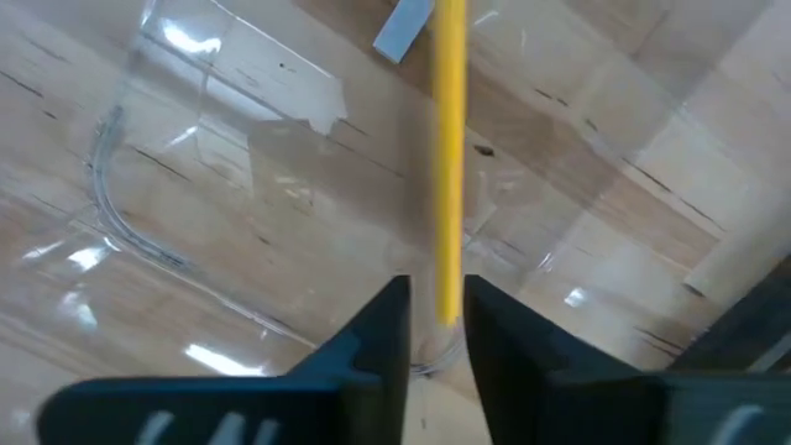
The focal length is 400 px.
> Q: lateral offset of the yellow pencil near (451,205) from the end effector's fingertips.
0.2 inches right
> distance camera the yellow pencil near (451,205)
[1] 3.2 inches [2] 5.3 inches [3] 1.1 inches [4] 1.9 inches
[2] 5.3 inches
